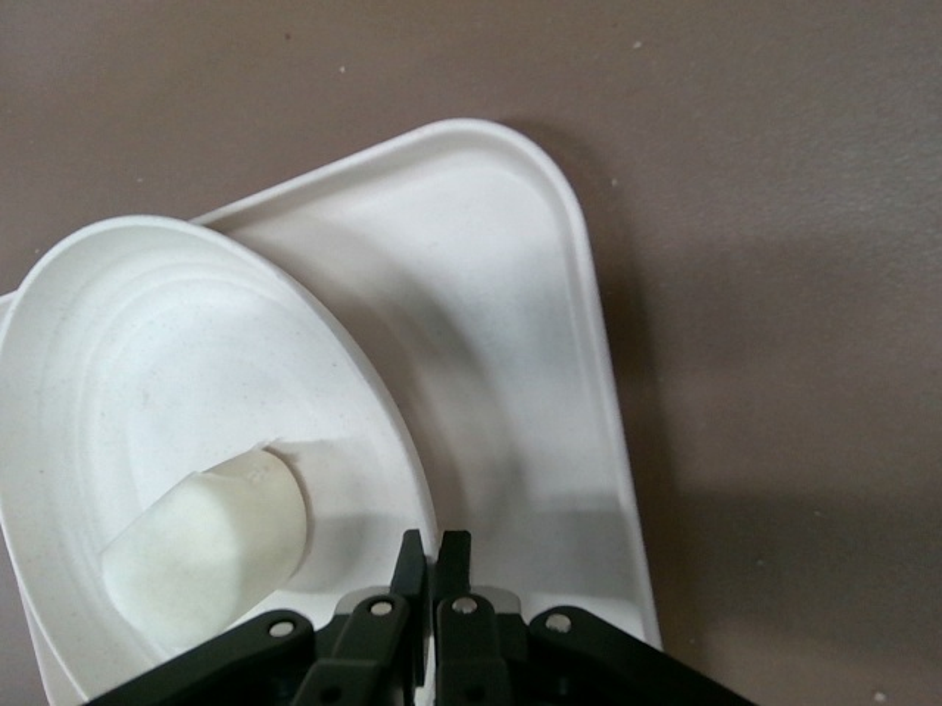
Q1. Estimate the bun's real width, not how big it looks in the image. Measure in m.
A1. A grasp on the bun requires a jaw opening of about 0.041 m.

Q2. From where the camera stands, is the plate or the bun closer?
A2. Looking at the plate and the bun, the camera sits closer to the bun.

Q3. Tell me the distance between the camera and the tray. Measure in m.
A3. The image puts the tray at a depth of 0.152 m.

